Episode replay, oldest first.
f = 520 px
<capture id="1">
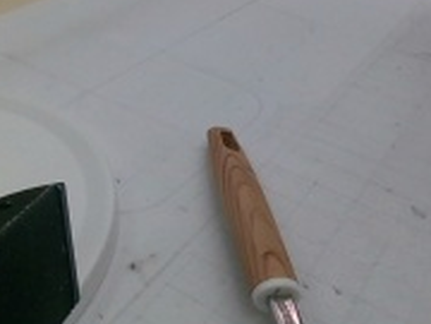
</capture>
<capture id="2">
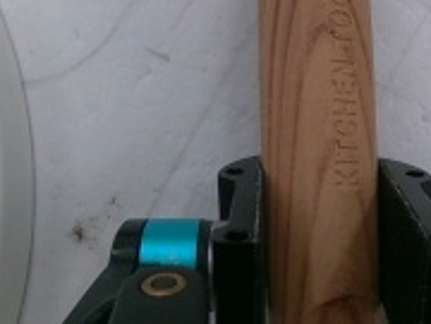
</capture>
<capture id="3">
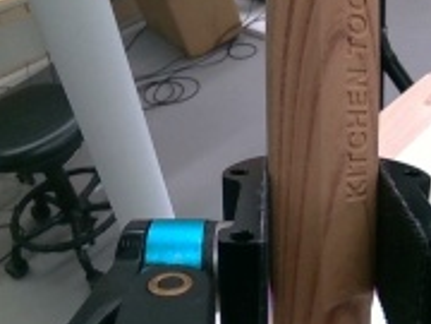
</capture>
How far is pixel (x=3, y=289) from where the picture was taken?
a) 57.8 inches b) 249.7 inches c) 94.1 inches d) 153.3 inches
a
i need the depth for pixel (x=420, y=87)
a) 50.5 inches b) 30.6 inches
b
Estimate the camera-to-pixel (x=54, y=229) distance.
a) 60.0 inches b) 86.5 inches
a
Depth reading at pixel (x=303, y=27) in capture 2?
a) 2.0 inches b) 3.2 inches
b
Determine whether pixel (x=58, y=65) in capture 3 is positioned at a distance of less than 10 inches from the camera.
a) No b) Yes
b
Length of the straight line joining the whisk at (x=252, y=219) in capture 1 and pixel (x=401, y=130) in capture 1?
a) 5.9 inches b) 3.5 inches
a
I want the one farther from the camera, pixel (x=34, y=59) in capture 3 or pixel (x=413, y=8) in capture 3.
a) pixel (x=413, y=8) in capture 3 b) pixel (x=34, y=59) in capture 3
a
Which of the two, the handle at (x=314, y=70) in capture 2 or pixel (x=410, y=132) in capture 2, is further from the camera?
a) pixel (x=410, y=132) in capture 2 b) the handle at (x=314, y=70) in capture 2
a
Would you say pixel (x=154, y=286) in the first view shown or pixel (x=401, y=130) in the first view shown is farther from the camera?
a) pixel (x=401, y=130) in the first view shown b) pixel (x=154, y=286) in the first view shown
a
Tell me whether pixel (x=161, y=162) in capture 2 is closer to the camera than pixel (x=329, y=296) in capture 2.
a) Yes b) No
b
